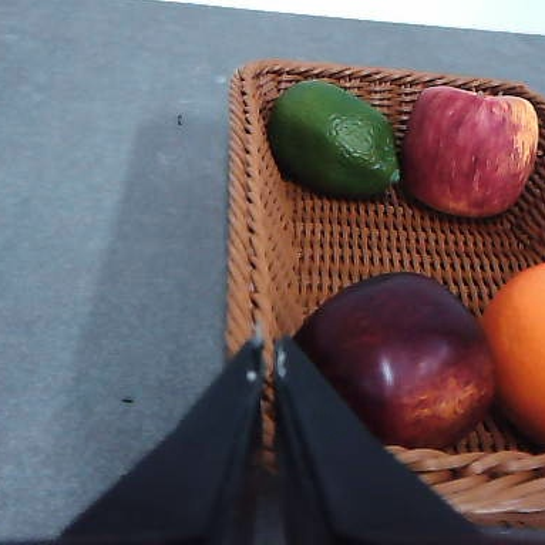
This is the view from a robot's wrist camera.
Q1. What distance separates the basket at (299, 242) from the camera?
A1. 33.4 centimetres.

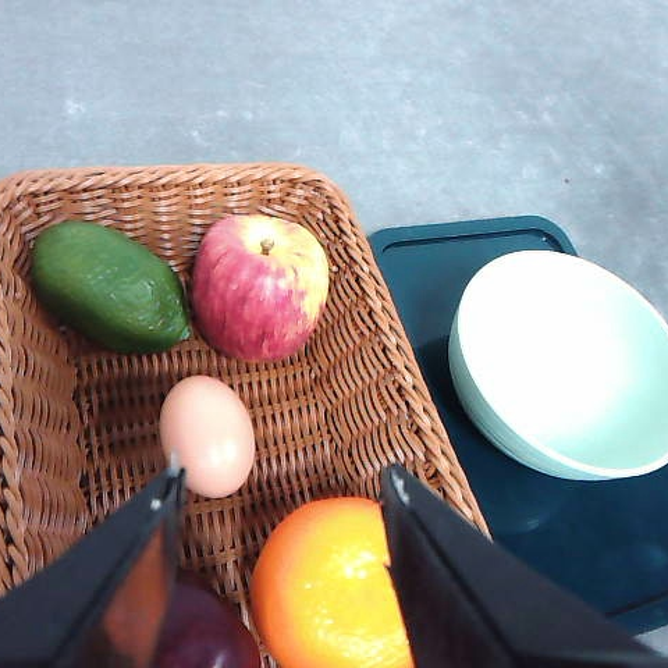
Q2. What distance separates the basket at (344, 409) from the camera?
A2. 33.9 centimetres.

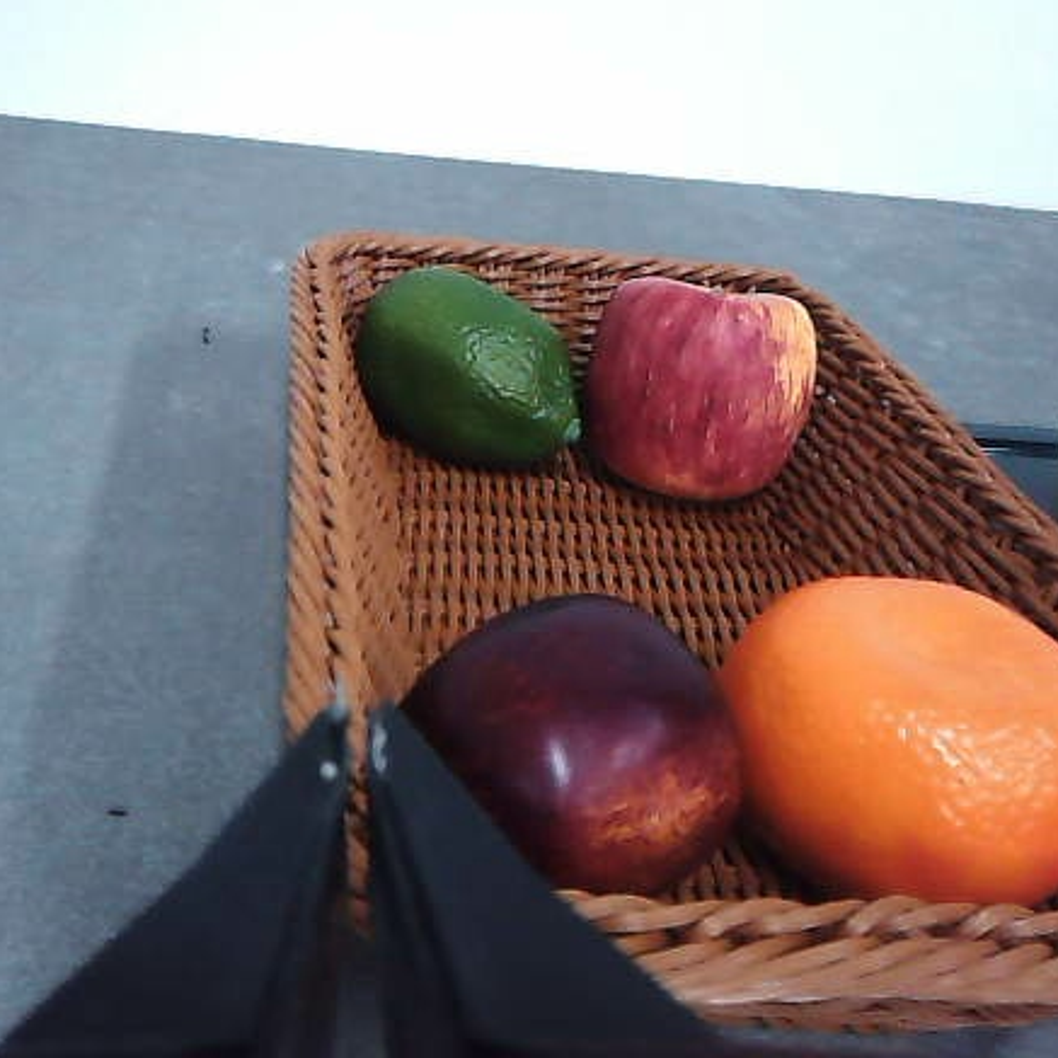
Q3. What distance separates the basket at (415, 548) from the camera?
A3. 33.5 centimetres.

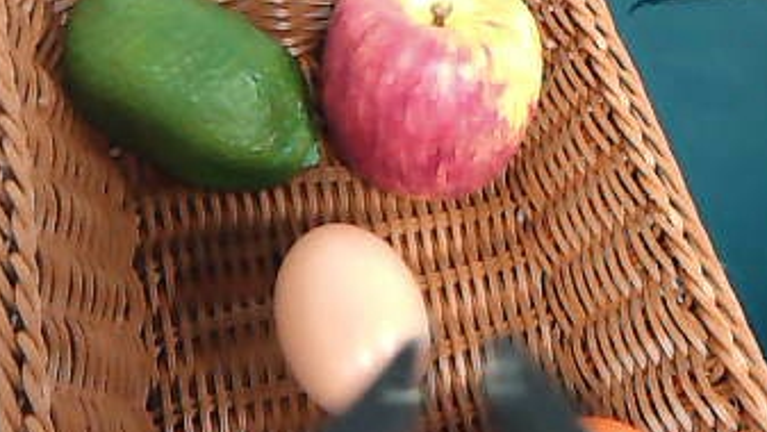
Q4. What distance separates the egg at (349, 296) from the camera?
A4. 29.1 centimetres.

